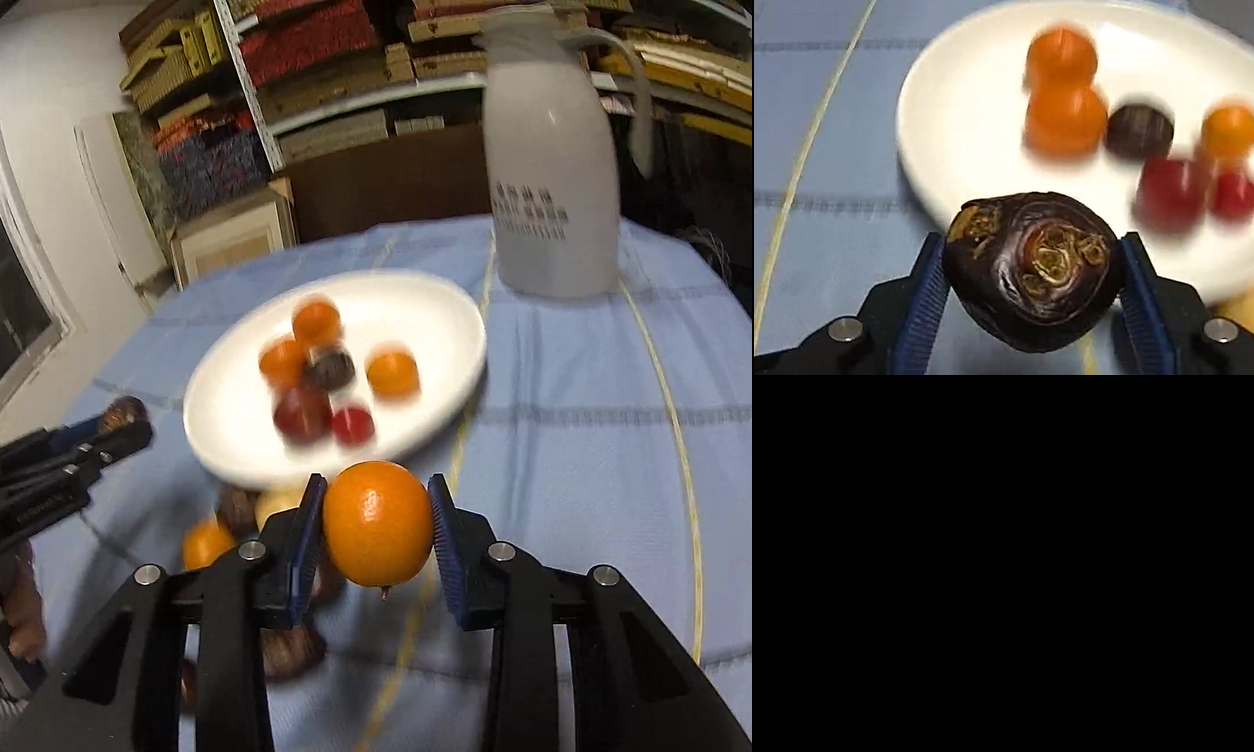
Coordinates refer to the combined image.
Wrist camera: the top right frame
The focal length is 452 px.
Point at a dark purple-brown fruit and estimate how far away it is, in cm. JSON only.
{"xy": [1032, 282], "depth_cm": 10.0}
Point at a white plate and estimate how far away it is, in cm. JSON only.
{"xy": [966, 69], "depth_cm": 29.6}
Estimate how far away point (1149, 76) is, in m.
0.33
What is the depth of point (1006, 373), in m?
0.17
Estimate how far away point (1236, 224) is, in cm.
22.5
